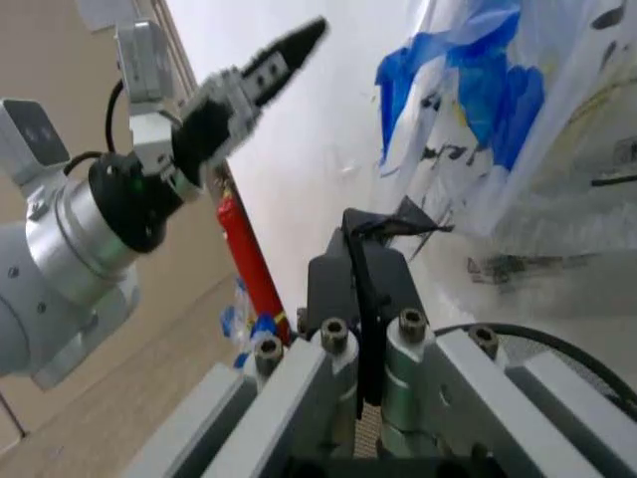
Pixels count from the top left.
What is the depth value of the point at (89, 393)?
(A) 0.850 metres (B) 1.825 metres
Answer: B
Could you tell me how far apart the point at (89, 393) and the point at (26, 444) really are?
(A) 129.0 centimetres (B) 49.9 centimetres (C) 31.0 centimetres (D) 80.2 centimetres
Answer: C
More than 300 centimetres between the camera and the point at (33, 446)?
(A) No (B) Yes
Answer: A
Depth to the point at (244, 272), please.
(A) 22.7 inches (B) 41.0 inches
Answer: B
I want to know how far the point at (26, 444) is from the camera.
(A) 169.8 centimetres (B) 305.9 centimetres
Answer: A
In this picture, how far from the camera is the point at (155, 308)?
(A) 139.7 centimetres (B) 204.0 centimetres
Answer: B
